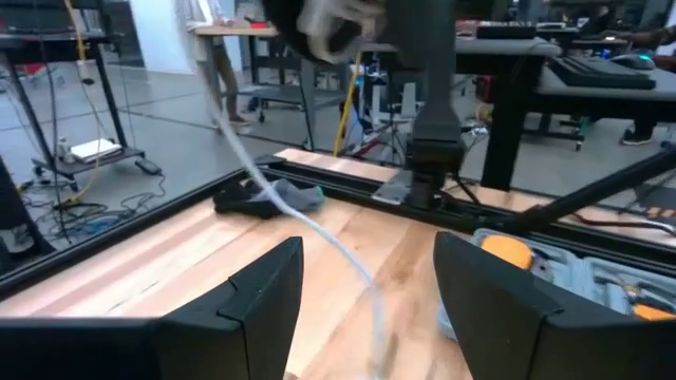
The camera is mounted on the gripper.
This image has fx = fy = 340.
(1) Answer this for the image: the spot at pixel x=120, y=238 closer to the camera than the spot at pixel x=546, y=317? Write 1 for yes and 0 for no.
Solution: 0
(2) Of the spot at pixel x=169, y=289 and the spot at pixel x=129, y=69, which has the smaller depth? Reply in plain English.
Solution: The spot at pixel x=169, y=289 and the spot at pixel x=129, y=69 differ in depth, and the closer of them is the spot at pixel x=169, y=289.
(3) Can you tell how far the spot at pixel x=299, y=245 is from the camera? Reply in plain English.
Solution: The distance from the camera to the spot at pixel x=299, y=245 is 9.7 cm.
